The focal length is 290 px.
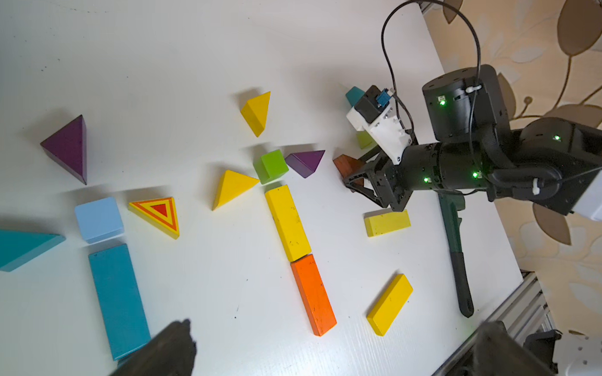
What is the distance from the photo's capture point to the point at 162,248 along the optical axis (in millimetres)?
322

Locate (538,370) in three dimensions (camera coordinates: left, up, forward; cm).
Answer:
(-5.9, -4.3, 6.8)

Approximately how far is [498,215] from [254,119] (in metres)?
0.603

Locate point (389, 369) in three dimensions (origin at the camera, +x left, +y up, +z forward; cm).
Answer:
(-12.8, -24.0, 40.7)

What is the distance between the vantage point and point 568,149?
227 mm

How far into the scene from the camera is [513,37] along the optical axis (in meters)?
0.606

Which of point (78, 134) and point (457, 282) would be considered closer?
point (78, 134)

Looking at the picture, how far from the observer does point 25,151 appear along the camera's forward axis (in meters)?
0.295

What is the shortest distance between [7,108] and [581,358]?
0.670 m

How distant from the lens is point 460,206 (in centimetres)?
54.6

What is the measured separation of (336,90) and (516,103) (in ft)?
1.548

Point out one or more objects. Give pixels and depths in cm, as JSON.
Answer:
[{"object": "pale blue cube", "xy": [99, 218], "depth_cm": 28.1}]

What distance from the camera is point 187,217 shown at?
34.0 centimetres

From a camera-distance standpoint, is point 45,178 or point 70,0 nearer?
point 45,178

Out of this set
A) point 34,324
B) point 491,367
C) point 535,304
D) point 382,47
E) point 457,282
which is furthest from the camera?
point 535,304

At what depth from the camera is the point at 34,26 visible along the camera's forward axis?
32.2 cm

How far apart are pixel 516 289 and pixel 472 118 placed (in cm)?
52.4

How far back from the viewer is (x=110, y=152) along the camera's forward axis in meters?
0.323
